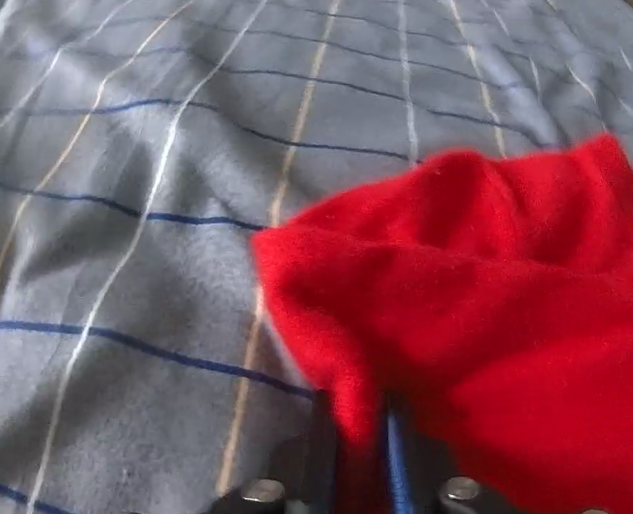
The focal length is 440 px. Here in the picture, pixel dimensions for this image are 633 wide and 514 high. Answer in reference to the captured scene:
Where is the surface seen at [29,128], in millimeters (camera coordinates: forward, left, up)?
(169, 136, 63)

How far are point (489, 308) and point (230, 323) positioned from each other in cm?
7.8

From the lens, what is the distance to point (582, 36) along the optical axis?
1.251 ft

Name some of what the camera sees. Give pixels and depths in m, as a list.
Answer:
- grey checked bed cover (73,250): 0.135 m
- small red knitted garment (607,321): 0.128 m

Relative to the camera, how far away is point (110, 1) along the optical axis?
27.1 centimetres

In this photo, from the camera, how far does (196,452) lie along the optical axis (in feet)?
0.339

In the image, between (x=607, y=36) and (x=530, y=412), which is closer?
(x=530, y=412)

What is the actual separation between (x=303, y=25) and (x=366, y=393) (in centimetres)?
24.3

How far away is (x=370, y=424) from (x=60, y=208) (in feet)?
0.433

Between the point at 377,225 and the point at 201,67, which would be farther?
the point at 201,67

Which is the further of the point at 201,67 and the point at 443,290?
the point at 201,67

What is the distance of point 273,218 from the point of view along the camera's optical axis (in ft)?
0.499

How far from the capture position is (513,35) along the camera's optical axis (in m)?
0.308

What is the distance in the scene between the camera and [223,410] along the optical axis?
11.1cm

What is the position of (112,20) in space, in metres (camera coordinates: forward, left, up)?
(0.244, 0.141, 0.162)

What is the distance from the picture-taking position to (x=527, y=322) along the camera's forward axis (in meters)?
0.126

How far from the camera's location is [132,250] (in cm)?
13.8

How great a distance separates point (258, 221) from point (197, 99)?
80mm
